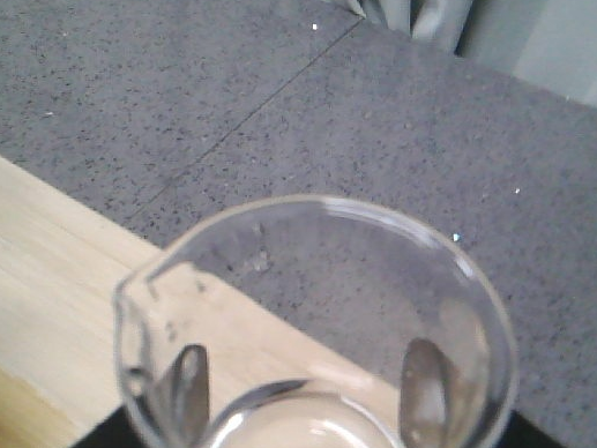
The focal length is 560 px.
depth at the spot at pixel 463,143 - 39 cm.
closer: the spot at pixel 553,386 or the spot at pixel 540,446 - The spot at pixel 540,446.
the spot at pixel 90,230 distance to camera - 27 cm.
the spot at pixel 584,258 depth - 33 cm.
3D distance between the spot at pixel 90,230 and the spot at pixel 373,268 - 18 cm.
viewer distance to the spot at pixel 508,173 - 37 cm.
the spot at pixel 373,268 depth - 13 cm.
